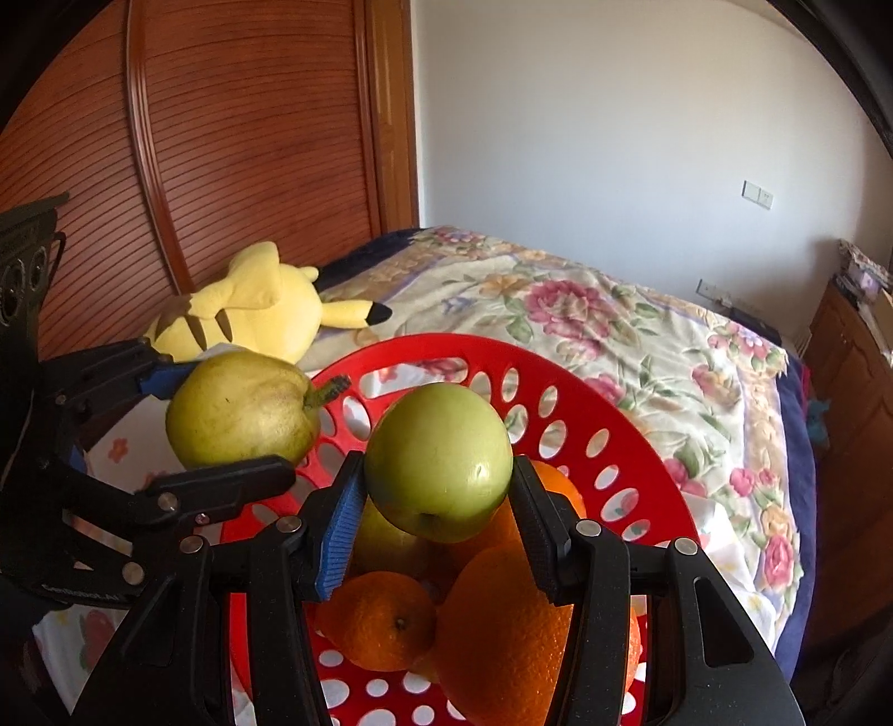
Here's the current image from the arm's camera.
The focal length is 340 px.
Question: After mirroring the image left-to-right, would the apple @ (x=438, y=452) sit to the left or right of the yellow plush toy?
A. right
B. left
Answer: B

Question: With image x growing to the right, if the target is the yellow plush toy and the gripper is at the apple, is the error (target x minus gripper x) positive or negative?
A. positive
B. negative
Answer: B

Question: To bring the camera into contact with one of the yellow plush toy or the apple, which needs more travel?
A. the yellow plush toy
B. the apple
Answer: A

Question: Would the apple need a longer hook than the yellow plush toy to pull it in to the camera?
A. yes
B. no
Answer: B

